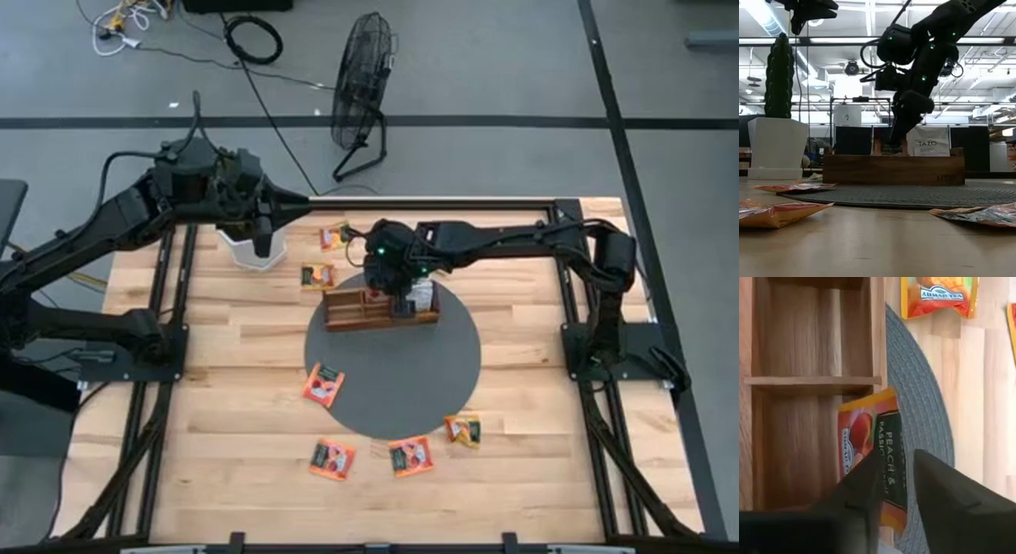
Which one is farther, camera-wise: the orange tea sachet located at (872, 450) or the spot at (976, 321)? The spot at (976, 321).
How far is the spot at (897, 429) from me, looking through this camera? 108 millimeters.
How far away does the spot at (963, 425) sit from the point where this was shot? 201 millimeters.
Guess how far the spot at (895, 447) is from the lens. 108 millimeters.
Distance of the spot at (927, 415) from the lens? 194 millimeters.
